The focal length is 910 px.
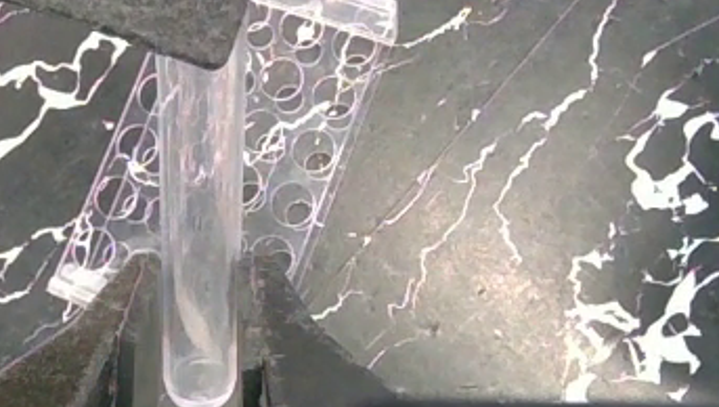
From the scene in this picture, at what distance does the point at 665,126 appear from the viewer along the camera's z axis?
0.329 meters

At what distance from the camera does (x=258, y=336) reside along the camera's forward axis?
0.104m

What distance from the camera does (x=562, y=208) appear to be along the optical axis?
326 mm

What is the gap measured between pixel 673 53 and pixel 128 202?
202 millimetres

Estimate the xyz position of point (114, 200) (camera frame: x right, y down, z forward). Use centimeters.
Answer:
(-9.2, -0.1, 33.2)

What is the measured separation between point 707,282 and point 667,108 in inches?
2.39

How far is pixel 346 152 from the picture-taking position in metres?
0.332

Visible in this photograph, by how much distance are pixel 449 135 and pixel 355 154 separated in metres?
0.034

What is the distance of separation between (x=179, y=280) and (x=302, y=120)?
0.639 ft

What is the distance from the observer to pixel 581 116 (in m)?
0.330

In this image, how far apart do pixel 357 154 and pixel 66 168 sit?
0.110 m

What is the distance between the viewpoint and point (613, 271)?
0.323 metres

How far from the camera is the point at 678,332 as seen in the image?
31.9 cm

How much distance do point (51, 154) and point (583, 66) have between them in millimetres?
199

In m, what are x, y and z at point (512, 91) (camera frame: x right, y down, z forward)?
(0.053, -0.040, 0.333)

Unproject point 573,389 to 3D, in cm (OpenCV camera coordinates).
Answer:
(7.0, 6.2, 31.8)

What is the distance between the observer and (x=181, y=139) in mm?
133

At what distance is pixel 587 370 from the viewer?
0.318 metres
